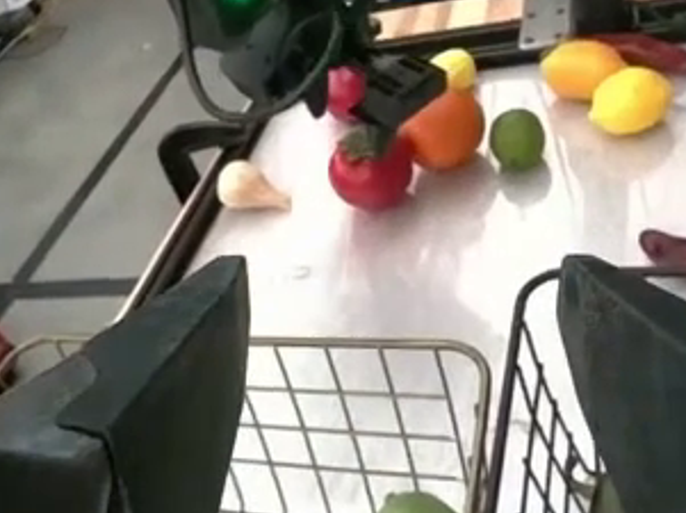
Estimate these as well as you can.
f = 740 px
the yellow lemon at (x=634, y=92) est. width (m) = 0.06
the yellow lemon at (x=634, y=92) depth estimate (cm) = 60
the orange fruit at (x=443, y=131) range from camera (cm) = 62
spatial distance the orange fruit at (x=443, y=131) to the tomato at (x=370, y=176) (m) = 0.08
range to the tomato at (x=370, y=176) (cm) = 59
